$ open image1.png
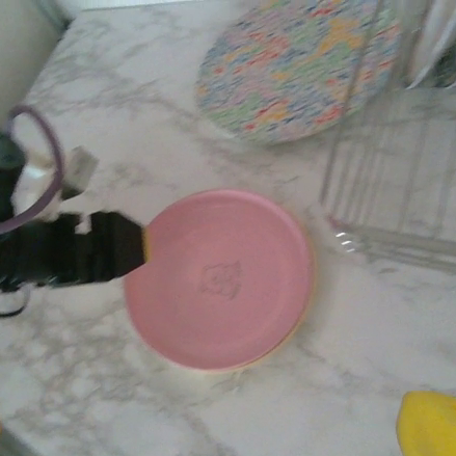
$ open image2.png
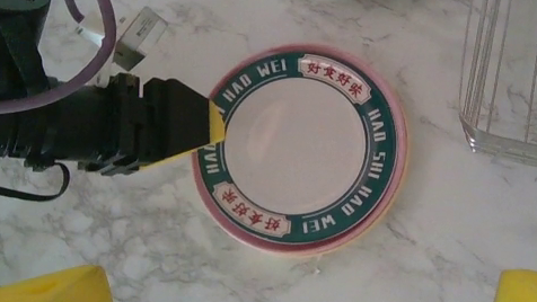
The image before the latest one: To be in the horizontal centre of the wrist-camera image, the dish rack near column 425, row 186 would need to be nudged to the left.
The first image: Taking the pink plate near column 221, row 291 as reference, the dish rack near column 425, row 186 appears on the right side in the photo.
